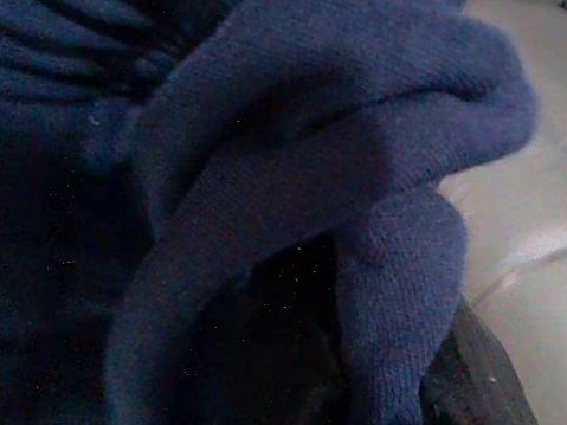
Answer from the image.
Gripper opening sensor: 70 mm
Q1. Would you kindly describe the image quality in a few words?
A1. Dim, grainy and rather blurry

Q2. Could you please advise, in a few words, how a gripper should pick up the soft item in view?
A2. Pinch a raised fold gently

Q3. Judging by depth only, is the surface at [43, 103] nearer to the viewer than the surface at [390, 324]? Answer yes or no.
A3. No.

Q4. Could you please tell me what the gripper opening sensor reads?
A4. The gripper opening sensor reads 70 mm.

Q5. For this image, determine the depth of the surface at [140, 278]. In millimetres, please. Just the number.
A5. 78

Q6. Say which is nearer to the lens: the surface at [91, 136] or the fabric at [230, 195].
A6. fabric at [230, 195]

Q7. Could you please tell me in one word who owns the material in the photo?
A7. Unknown

